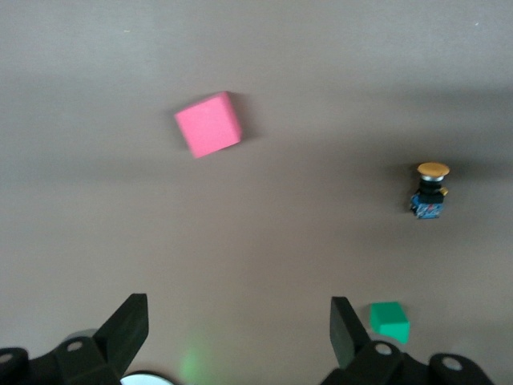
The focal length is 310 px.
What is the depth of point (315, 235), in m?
0.506
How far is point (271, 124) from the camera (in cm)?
43.3
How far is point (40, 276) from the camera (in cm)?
54.6
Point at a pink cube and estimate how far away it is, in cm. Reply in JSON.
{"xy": [209, 124], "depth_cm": 37.4}
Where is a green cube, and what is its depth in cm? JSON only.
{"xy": [389, 321], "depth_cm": 52.3}
